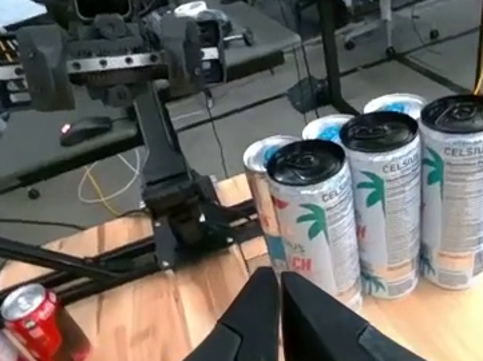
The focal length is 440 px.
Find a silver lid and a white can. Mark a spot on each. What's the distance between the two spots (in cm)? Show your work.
Silver lid: at (26, 298), depth ~ 53.0 cm
White can: at (308, 166), depth ~ 29.2 cm
Gap across the image ~ 34.1 cm
Depth gap = 53.0 - 29.2 = 23.8 cm
Total distance = sqrt(gap across the image**2 + depth gap**2) = sqrt(34.1**2 + 23.8**2) = 41.6 cm
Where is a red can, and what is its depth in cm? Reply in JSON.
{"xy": [43, 326], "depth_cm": 52.5}
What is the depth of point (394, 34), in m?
3.225
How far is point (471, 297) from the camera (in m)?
0.364
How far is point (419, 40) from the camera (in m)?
3.063
